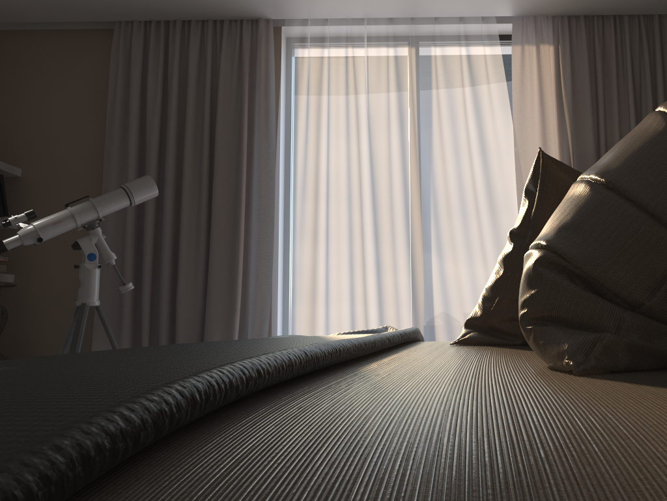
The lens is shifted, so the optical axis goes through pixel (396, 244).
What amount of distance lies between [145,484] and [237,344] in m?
0.78

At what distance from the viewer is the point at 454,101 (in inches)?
138

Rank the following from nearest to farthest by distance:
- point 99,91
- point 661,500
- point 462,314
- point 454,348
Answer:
point 661,500
point 454,348
point 462,314
point 99,91

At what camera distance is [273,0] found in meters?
3.35

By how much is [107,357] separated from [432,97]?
9.85ft

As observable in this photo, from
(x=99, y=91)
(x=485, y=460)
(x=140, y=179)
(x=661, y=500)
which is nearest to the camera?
(x=661, y=500)

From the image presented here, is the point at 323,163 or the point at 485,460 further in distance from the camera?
the point at 323,163

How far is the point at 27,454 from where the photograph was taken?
0.25 m

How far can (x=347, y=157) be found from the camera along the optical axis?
3.47 metres

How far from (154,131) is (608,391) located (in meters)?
3.45

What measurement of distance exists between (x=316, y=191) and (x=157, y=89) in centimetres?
114

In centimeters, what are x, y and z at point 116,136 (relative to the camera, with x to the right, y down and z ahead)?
(-169, -66, 346)

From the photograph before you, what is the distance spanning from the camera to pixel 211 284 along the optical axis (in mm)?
3224

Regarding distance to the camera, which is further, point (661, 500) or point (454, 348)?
point (454, 348)

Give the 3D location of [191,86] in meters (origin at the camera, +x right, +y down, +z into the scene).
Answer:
(-1.24, -0.95, 3.46)

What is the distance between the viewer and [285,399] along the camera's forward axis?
475 mm

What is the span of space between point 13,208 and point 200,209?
4.00 feet

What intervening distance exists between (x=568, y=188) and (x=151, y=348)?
0.80 m

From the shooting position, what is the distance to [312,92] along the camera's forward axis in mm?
3487

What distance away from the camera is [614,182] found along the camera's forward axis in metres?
0.73

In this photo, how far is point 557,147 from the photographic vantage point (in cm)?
351

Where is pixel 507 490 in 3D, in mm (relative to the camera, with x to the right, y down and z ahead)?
(51, 113, 264)

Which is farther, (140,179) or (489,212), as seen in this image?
(489,212)
